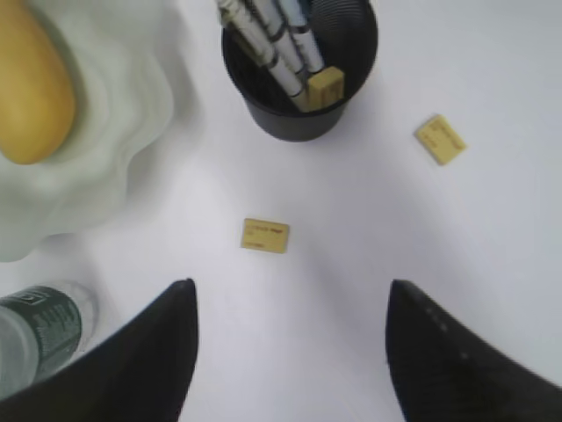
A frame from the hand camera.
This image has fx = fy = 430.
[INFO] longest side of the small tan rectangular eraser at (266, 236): 3.2 centimeters
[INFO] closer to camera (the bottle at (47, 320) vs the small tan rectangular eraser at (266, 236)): the bottle
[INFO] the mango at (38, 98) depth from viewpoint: 27.8 centimeters
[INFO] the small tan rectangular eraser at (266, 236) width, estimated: 2.0 centimeters
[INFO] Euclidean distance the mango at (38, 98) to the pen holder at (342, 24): 19.7 centimeters
